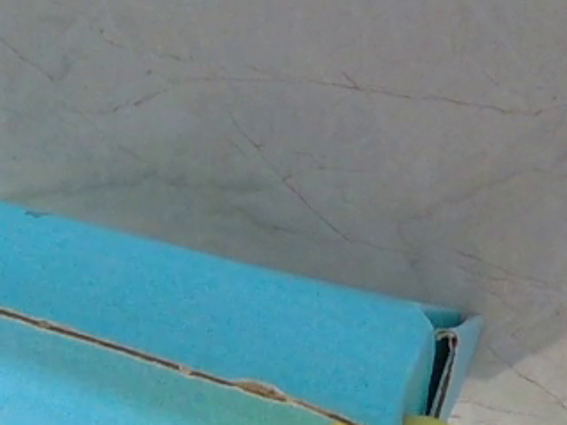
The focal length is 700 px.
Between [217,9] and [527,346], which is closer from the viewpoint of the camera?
[527,346]

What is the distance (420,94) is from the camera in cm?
22.5

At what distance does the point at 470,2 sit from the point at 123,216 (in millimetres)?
142

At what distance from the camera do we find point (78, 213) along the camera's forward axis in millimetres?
264

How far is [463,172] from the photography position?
0.722 feet

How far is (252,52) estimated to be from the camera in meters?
0.244

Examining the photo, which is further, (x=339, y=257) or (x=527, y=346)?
(x=339, y=257)

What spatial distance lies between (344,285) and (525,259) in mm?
60

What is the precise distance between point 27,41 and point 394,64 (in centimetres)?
13.9

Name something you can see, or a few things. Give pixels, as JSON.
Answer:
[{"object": "box", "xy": [142, 301]}]

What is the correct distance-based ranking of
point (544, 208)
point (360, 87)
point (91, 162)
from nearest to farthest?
point (544, 208) < point (360, 87) < point (91, 162)

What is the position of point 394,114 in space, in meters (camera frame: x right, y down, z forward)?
(0.037, -0.033, 0.228)

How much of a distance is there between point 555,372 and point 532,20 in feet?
0.369

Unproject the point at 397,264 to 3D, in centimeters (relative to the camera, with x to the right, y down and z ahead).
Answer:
(3.8, 1.7, 22.6)

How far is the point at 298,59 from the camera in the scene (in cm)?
23.9

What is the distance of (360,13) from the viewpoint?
9.14 inches

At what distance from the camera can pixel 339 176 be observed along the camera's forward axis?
23.3 cm

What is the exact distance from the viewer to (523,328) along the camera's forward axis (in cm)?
21.3
